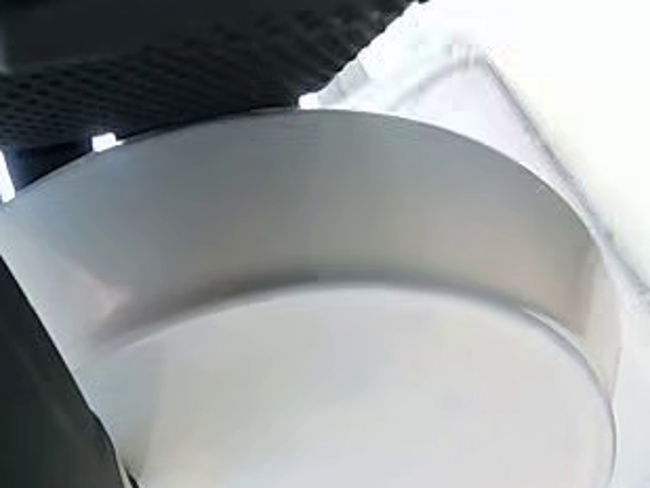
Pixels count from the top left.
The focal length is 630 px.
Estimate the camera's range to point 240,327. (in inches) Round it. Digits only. 3
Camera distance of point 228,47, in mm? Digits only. 63
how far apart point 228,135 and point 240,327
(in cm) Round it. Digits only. 3
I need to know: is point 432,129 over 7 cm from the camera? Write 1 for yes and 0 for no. 1
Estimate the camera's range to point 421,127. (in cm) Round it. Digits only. 10
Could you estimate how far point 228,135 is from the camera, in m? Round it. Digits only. 0.09
